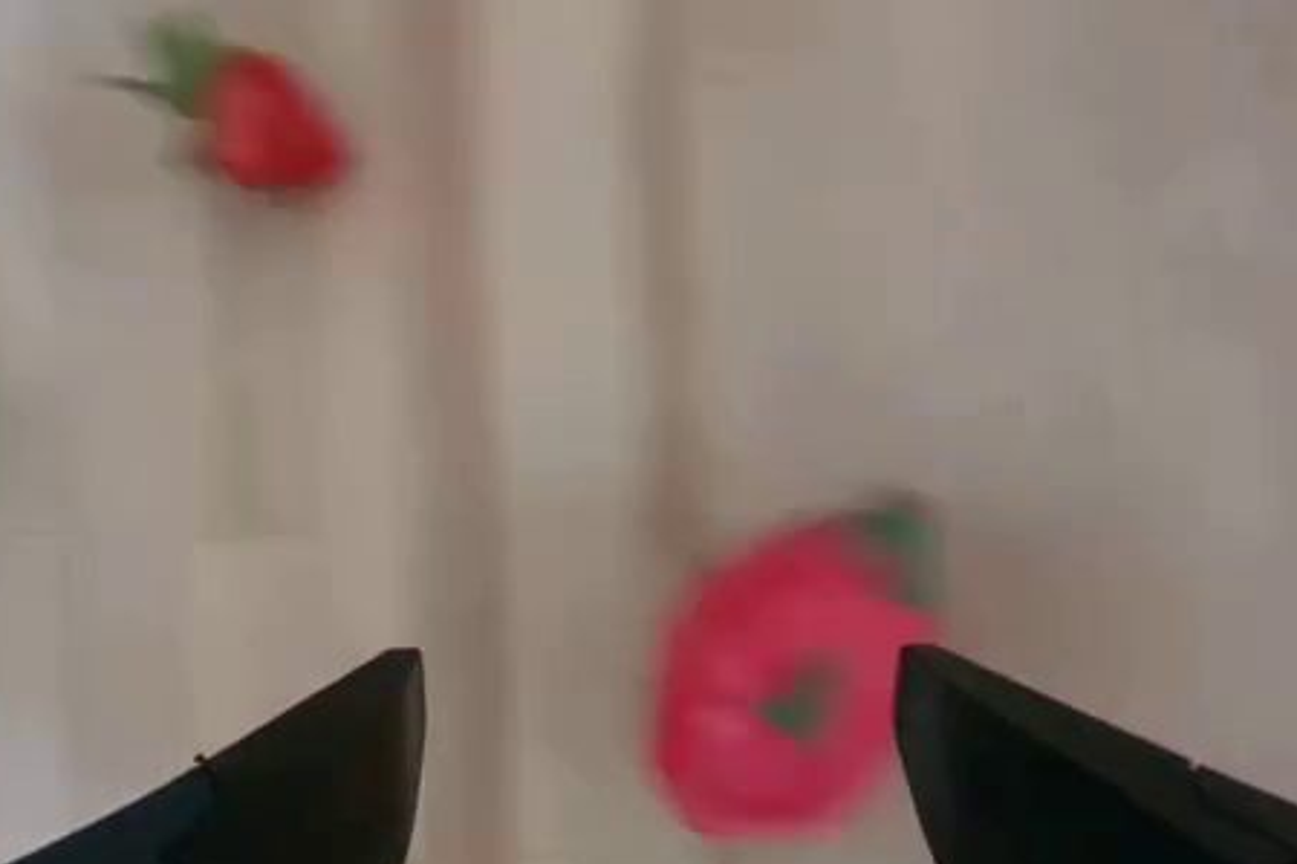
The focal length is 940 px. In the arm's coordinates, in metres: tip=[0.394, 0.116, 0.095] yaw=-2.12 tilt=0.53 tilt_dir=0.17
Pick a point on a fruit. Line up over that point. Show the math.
Fruit: pixel (787, 680)
Spot straight below the gripper: (743, 645)
Error right in the image: about 0.007 m
Error up in the image: about -0.005 m
Image right, in the arm's axes = (cos(yaw), sin(yaw)) = (cos(-2.12), sin(-2.12)) = (-0.522, -0.853)
Image up, in the arm's axes = (-sin(yaw), cos(yaw)) = (0.853, -0.522)
Move = error right * image right + error up * image up = 0.007 * (-0.522, -0.853) + (-0.005) * (0.853, -0.522) = (-0.008, -0.003) m
New position = tip + move = (0.394, 0.116) + (-0.008, -0.003) = (0.386, 0.113) m
Length of the move = sqrt((-0.008)^2 + (-0.003)^2) = 0.009 m
Lined up before the move (within 0.02 m)? 0.009 < 0.02, so yes
